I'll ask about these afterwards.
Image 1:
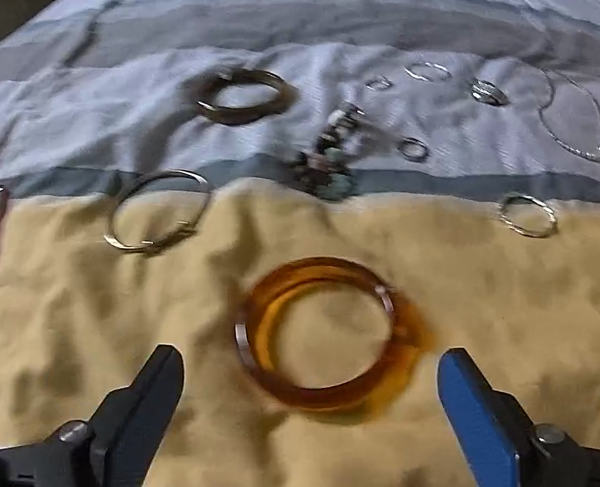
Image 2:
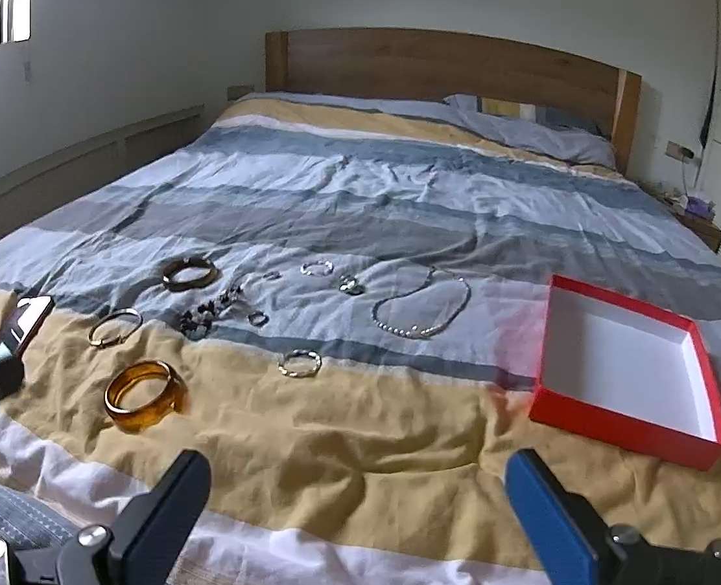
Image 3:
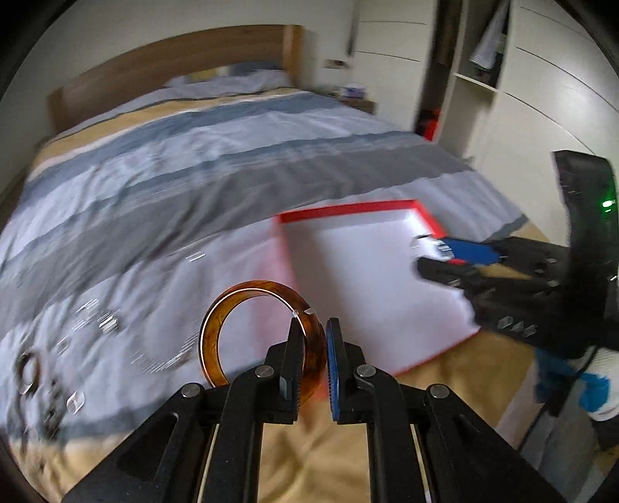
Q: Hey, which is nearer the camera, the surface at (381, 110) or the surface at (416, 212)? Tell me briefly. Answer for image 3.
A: It's the surface at (416, 212).
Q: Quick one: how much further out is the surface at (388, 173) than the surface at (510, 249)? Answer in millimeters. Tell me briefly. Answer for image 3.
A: The surface at (388, 173) is 300 millimeters farther back.
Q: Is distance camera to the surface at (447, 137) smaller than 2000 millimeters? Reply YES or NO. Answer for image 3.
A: YES
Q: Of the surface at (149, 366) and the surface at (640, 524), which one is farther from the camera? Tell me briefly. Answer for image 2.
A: The surface at (149, 366) is the farther one.
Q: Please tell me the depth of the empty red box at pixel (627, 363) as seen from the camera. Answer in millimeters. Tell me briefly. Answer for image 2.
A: It's roughly 364 millimeters from the lens.
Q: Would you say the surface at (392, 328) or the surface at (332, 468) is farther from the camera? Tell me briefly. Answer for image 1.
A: The surface at (392, 328) lies farther out.
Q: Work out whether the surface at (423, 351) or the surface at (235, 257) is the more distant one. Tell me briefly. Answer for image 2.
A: The surface at (235, 257), it's more distant.
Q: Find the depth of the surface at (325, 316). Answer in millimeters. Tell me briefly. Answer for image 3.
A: The camera is 236 millimeters from the surface at (325, 316).
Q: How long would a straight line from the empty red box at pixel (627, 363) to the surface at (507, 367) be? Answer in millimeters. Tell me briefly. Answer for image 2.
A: Best guess: 155 millimeters.
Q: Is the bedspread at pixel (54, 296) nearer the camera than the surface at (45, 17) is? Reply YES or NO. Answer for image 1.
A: YES
